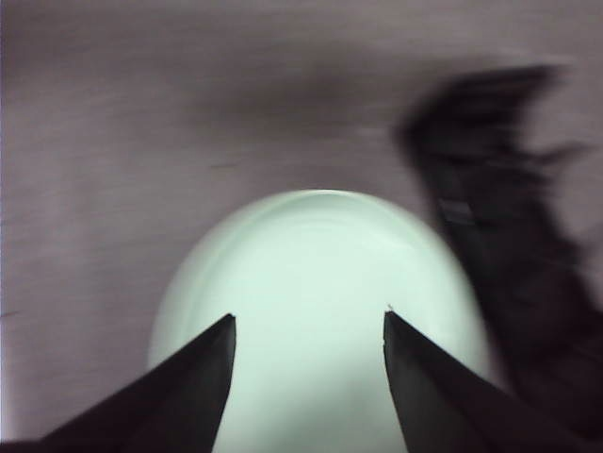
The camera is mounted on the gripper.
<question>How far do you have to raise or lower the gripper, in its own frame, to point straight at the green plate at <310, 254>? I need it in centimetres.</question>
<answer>4.9 down</answer>
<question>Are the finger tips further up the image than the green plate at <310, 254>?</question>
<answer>no</answer>
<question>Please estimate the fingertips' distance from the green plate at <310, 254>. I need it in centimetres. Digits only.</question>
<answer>16.1</answer>
